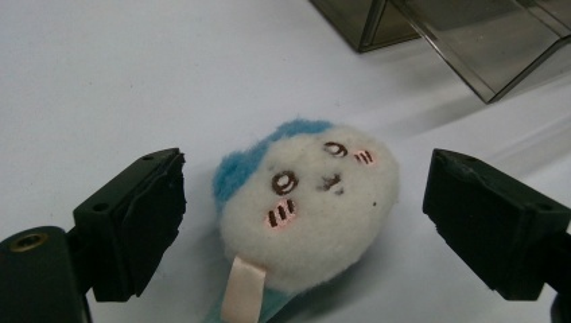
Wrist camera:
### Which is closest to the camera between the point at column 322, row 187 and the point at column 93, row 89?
point at column 322, row 187

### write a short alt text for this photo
a white and blue plush toy lies on a white surface between two black gripper jaws.

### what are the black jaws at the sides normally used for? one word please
gripping

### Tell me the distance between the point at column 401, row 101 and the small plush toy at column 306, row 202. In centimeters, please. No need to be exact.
10

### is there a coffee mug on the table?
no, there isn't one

